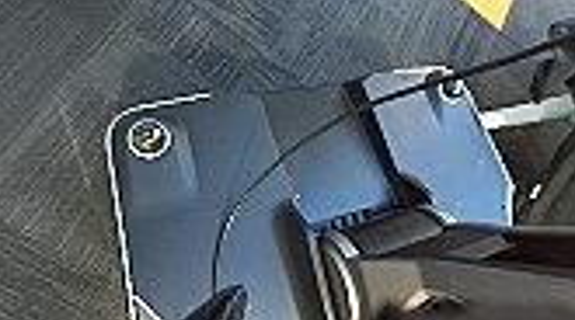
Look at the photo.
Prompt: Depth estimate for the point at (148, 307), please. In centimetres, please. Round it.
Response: 37 centimetres.

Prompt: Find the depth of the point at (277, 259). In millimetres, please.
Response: 411 millimetres.

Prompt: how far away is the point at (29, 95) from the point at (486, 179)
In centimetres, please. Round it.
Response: Around 90 centimetres.

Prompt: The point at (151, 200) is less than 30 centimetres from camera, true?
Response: no

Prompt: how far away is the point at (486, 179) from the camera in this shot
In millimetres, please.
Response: Its depth is about 572 millimetres.

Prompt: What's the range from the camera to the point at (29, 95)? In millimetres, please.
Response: Somewhere near 621 millimetres.

